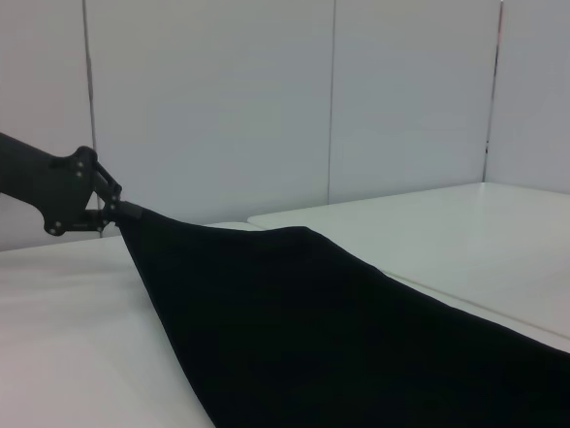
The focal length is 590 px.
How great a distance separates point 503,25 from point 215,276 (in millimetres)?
867

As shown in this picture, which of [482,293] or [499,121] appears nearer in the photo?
[482,293]

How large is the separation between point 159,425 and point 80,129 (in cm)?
49.7

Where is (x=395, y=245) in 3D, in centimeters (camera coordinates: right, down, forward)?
(14.3, 4.0, 76.1)

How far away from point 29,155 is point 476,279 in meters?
0.458

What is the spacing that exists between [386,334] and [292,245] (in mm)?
235

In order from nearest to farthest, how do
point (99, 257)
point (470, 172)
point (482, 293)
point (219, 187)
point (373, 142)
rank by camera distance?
1. point (482, 293)
2. point (99, 257)
3. point (219, 187)
4. point (373, 142)
5. point (470, 172)

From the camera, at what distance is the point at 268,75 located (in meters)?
0.890

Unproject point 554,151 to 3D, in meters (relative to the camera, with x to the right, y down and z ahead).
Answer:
(0.505, -0.116, 1.113)

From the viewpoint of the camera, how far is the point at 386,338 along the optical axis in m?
0.471

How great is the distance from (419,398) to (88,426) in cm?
20.8

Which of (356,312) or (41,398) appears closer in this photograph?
(41,398)

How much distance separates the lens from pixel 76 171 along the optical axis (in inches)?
21.63

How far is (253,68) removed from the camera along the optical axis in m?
0.873

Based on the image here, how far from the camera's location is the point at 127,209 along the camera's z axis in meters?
0.621

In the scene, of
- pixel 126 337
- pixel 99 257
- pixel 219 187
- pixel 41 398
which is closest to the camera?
pixel 41 398

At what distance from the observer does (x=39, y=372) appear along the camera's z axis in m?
0.424

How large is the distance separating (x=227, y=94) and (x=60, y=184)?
0.368 metres

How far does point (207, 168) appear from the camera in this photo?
2.857ft

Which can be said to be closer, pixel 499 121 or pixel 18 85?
pixel 18 85

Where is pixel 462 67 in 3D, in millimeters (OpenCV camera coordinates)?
(338, -278, 1127)

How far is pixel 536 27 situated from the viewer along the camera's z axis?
1.106 metres

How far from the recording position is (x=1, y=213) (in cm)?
72.3
